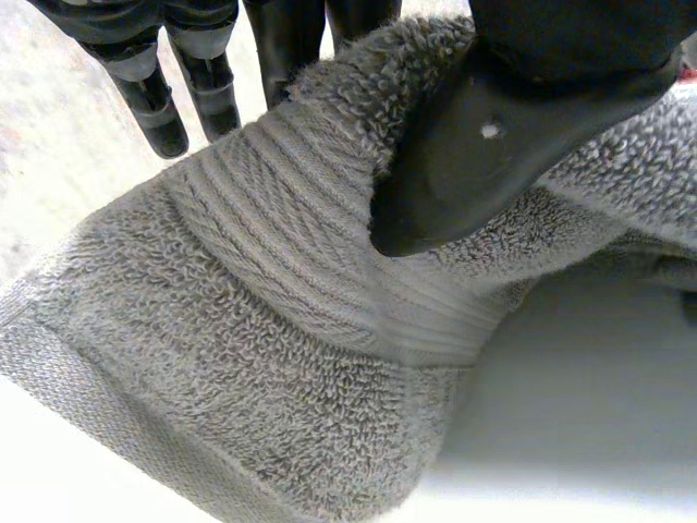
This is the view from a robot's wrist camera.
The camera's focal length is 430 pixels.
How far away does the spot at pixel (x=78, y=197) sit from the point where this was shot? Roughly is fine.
57 cm
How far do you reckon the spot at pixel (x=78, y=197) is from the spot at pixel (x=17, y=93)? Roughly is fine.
14 cm
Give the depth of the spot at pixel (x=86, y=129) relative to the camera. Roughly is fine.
56 cm
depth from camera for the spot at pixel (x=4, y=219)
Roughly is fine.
53 cm
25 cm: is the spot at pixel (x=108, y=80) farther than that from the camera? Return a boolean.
true
